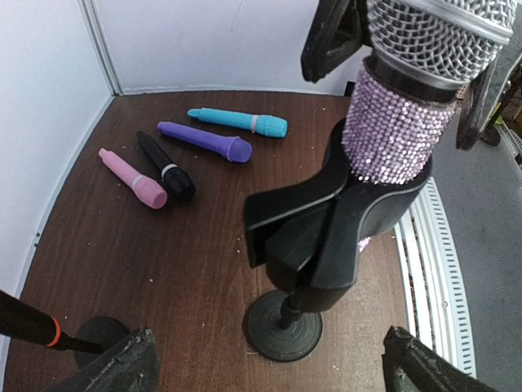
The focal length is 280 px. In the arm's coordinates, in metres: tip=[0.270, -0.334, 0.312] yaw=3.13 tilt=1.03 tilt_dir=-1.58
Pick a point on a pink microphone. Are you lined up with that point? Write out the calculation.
Pink microphone: pixel (145, 188)
Spot straight below the gripper: (273, 365)
Gap right in the image ~ -0.226 m
Gap up in the image ~ 0.273 m
Image right, in the arm's axes = (cos(yaw), sin(yaw)) = (cos(3.13), sin(3.13)) = (-1.000, 0.012)
Image up, in the arm's axes = (-sin(yaw), cos(yaw)) = (-0.012, -1.000)
Move = gap right * image right + gap up * image up = -0.226 * (-1.000, 0.012) + 0.273 * (-0.012, -1.000) = (0.223, -0.276) m
Target = tip + move = (0.270, -0.334) + (0.223, -0.276) = (0.493, -0.610) m
Distance to move = sqrt(0.223**2 + (-0.276)**2) = 0.355 m
Lined up (within 0.02 m)? 0.355 >= 0.02, so no
